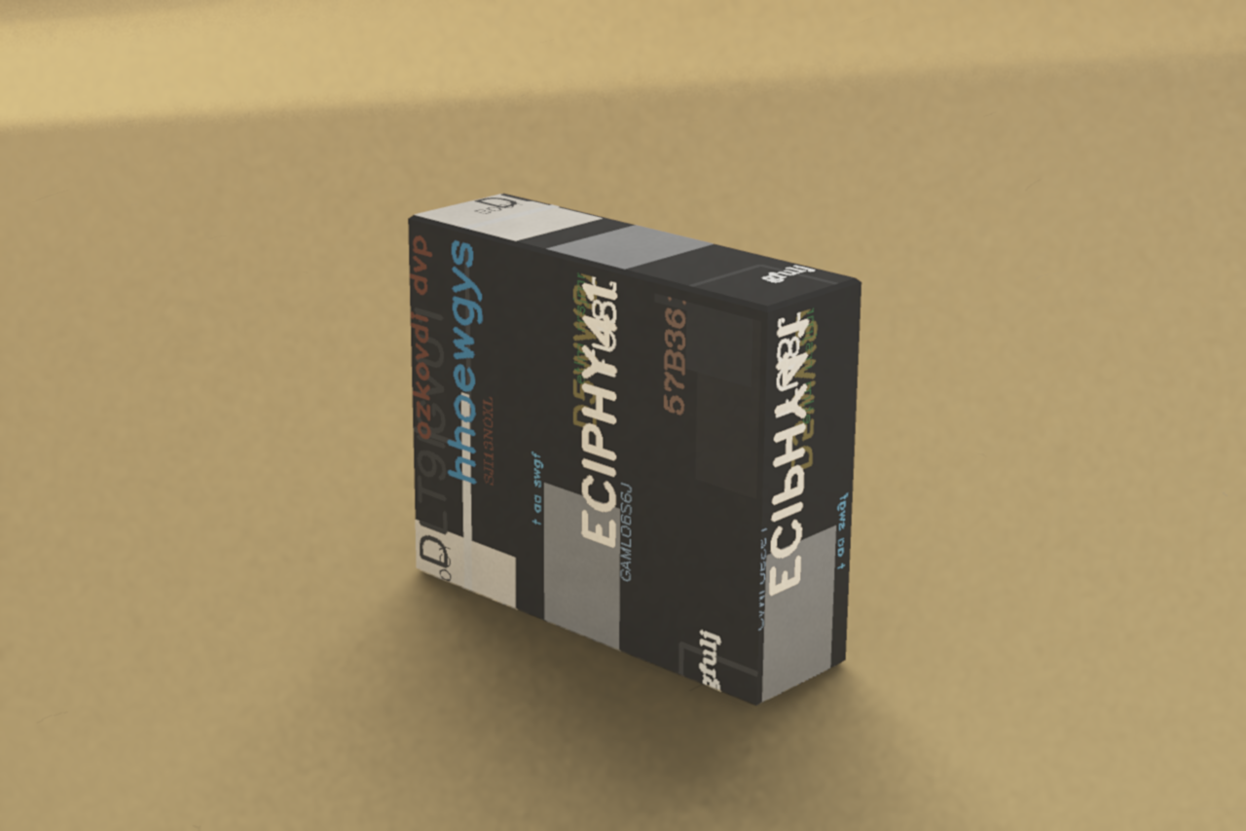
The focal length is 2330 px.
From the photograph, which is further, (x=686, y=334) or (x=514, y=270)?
(x=514, y=270)

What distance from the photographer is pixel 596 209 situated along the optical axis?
767 millimetres

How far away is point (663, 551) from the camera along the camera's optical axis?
1.407 ft

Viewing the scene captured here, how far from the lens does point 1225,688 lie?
431 millimetres

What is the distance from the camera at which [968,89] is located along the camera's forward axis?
963mm

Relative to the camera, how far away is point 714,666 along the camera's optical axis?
0.427 meters

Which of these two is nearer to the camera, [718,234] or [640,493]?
[640,493]

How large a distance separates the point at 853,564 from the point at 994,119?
0.457 meters

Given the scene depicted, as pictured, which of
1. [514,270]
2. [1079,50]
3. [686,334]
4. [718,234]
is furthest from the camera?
[1079,50]

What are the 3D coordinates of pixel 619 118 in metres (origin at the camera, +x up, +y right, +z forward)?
(0.115, -0.001, 0.904)

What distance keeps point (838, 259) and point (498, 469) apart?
278 mm

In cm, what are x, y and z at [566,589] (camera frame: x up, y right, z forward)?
(-3.4, -1.1, 45.0)

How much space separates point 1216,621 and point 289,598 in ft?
0.603

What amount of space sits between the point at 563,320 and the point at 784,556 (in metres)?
0.060

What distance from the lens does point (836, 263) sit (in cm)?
70.7

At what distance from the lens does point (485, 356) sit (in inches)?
17.71

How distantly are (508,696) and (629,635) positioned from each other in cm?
2.8

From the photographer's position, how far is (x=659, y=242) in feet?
1.433

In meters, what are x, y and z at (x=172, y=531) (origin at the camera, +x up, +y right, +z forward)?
(-0.025, -0.096, 0.500)

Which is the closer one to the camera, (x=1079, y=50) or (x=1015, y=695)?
(x=1015, y=695)

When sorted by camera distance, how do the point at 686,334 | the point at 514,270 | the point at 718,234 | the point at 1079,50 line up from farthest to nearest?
1. the point at 1079,50
2. the point at 718,234
3. the point at 514,270
4. the point at 686,334

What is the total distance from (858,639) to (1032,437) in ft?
0.420

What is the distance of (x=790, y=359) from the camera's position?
40.5 cm
